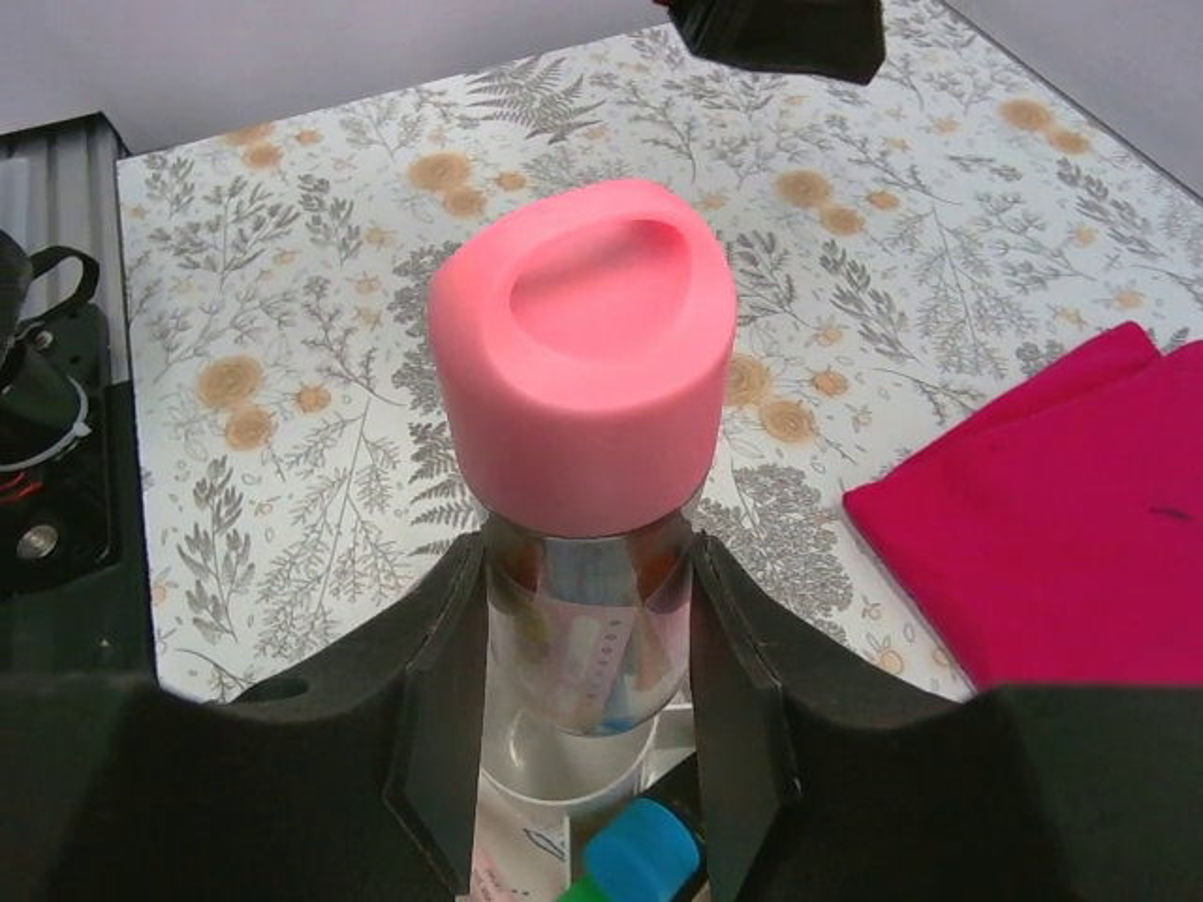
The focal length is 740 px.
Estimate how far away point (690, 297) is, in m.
0.098
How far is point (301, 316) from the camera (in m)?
0.469
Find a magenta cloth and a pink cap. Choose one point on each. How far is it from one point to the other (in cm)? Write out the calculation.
Magenta cloth: at (1042, 530), depth ≈ 35.2 cm
Pink cap: at (583, 318), depth ≈ 9.4 cm
Gap across the image ≈ 22.0 cm
Depth gap = 35.2 - 9.4 = 25.8 cm
Total distance = √(gap across the image² + depth gap²) = √(22.0² + 25.8²) = 33.9 cm
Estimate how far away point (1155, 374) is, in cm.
39.5
